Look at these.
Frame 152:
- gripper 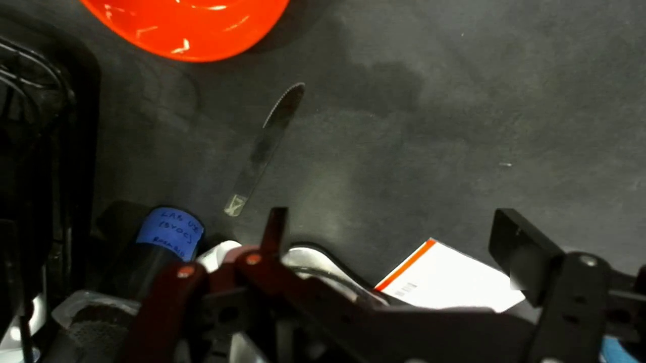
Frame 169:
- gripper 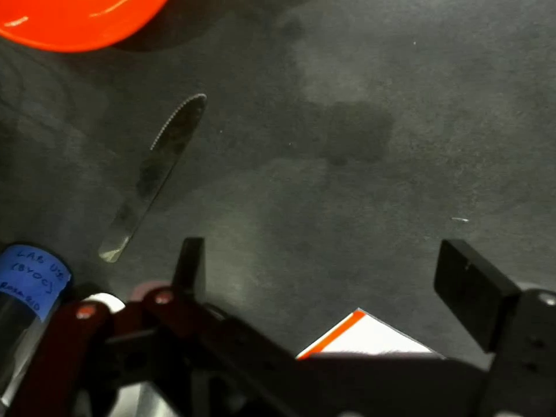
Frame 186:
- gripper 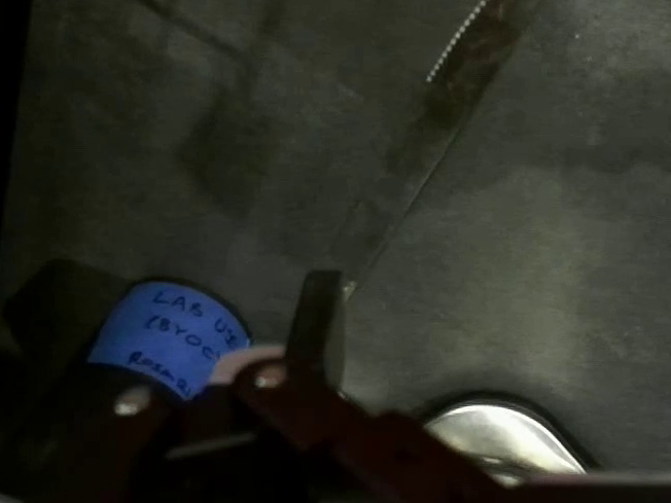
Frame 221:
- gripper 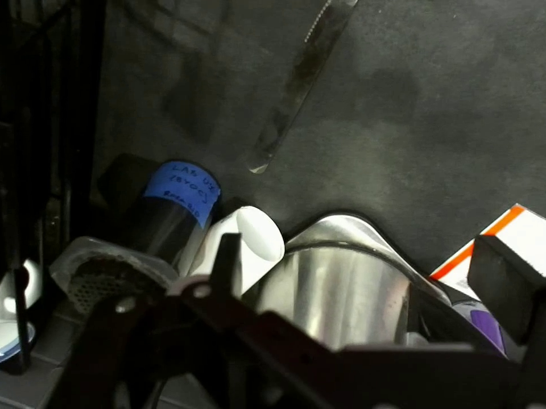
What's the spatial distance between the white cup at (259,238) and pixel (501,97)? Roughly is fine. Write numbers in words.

Two hundred five millimetres.

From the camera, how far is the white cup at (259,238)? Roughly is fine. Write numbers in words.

Three hundred fifty-two millimetres.

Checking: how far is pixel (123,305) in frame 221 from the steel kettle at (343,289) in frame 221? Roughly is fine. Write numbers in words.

Two hundred forty-three millimetres.

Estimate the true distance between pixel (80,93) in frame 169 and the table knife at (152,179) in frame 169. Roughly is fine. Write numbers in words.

Sixty-eight millimetres.

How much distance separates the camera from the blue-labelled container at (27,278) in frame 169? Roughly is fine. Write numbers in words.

Two hundred ninety-five millimetres.

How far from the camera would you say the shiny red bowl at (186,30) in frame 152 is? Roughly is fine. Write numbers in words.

Two hundred twenty-seven millimetres.

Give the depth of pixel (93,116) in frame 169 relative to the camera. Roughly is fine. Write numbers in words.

Two hundred fifty-four millimetres.

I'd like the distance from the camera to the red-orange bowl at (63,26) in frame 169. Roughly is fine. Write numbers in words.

One hundred eighty-nine millimetres.

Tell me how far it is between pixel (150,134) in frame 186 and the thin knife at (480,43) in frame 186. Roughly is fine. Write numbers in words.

One hundred twenty-five millimetres.

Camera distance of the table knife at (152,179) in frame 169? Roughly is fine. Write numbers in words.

Two hundred seventy-nine millimetres.

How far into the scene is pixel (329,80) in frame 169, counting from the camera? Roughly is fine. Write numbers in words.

Two hundred thirty-four millimetres.

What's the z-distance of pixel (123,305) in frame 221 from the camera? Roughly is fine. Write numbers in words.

One hundred four millimetres.

